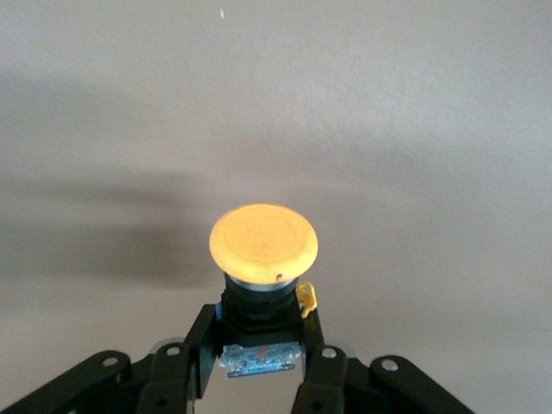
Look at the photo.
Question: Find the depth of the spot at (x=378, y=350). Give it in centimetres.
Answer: Approx. 30.4 cm

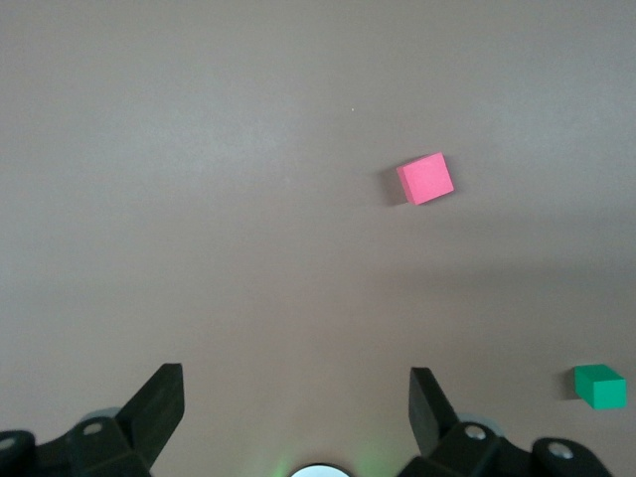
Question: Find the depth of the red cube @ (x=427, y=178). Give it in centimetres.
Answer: Approx. 55.6 cm

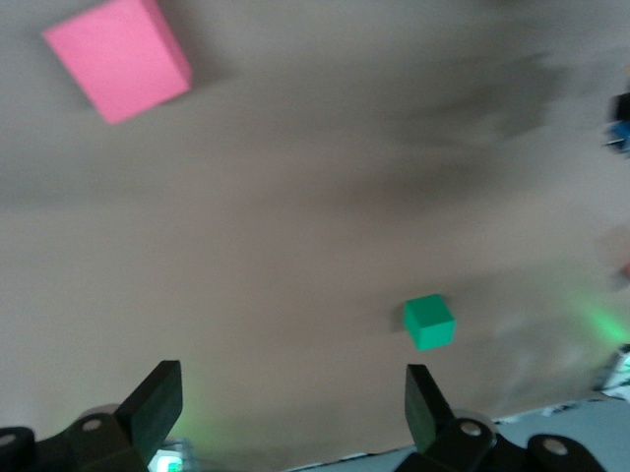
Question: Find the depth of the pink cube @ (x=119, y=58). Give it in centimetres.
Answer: Approx. 23.1 cm

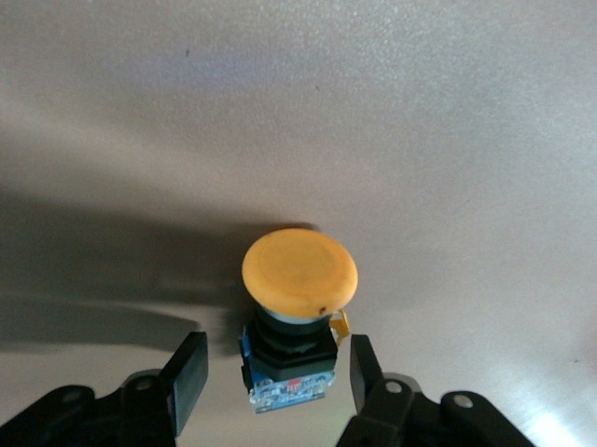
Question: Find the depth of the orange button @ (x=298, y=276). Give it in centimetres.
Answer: Approx. 11.4 cm

